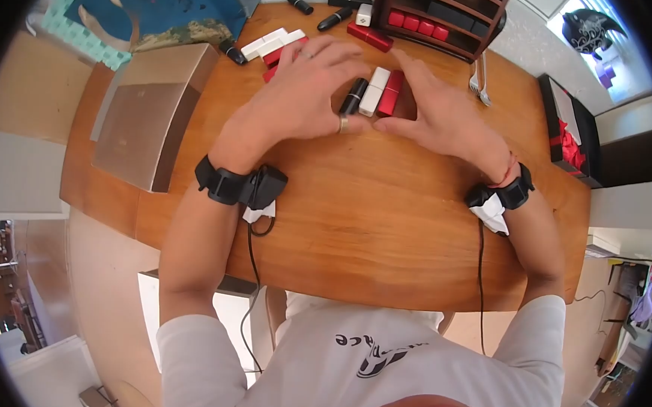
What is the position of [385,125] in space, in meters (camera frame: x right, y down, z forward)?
(0.077, -0.101, 0.277)

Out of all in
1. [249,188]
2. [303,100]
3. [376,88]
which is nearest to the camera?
[303,100]

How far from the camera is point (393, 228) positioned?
288 mm

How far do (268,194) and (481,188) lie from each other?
255mm

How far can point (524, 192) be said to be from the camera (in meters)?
0.204

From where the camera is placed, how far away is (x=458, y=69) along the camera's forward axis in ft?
0.967

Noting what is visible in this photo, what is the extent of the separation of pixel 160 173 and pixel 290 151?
201mm

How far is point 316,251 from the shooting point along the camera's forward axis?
292mm

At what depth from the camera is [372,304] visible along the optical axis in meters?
0.294

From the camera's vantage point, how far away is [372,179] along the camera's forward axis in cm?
29.1

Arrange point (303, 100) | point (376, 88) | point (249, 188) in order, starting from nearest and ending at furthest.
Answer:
point (303, 100) → point (249, 188) → point (376, 88)

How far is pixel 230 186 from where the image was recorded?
0.722 ft

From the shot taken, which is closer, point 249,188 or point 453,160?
point 249,188

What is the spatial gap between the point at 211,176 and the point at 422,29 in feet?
1.115

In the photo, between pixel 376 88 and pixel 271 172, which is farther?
pixel 376 88

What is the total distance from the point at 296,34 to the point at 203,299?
1.315 ft

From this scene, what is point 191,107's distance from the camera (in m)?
0.297

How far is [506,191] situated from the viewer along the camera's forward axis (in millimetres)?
217

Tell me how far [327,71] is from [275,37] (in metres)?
0.162

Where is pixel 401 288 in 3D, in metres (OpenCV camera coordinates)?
(0.104, 0.116, 0.288)

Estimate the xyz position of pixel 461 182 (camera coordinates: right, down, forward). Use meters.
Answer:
(0.193, -0.032, 0.288)

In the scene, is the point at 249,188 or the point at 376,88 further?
the point at 376,88

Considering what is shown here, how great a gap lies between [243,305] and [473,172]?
1.796 feet
